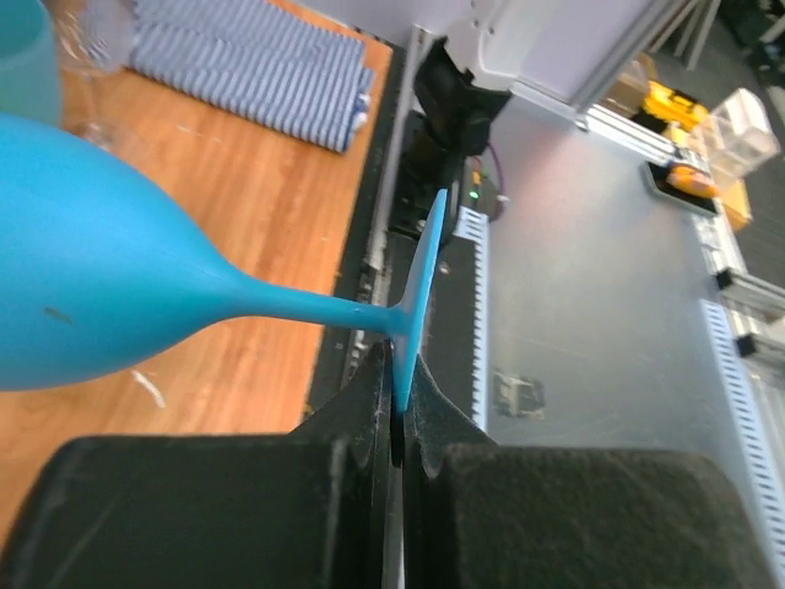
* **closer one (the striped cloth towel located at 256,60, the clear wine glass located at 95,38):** The clear wine glass.
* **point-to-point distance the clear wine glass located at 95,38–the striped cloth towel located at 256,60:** 24.3 centimetres.
